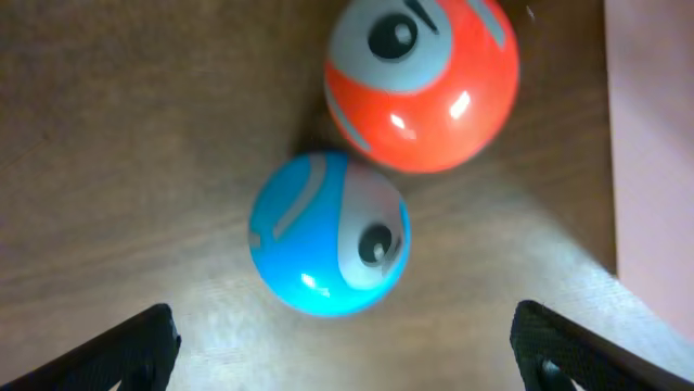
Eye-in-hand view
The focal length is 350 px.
Determine the physical width of the blue ball. I need it in mm. Leave out the unit.
=> 55
Depth of the blue ball from the viewer (mm)? Leave out the unit.
=> 107
